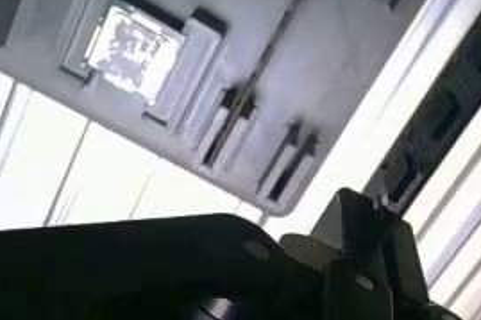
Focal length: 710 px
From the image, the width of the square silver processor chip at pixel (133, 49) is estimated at 1.4 inches.
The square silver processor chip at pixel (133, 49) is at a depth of 12.7 inches.
